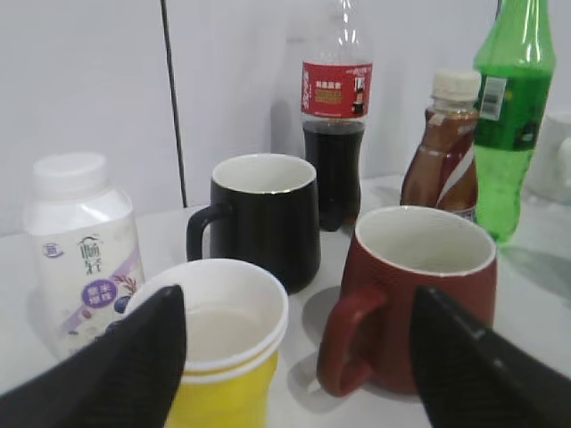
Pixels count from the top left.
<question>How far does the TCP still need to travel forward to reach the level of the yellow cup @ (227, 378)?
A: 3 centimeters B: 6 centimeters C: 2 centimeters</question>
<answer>A: 3 centimeters</answer>
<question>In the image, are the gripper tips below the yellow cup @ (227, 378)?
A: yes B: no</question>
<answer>B: no</answer>
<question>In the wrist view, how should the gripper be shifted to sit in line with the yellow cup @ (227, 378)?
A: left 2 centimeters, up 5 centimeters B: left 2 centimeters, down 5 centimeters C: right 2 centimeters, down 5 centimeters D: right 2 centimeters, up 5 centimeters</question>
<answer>B: left 2 centimeters, down 5 centimeters</answer>
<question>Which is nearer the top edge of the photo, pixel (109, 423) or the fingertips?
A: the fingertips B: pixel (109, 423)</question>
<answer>A: the fingertips</answer>
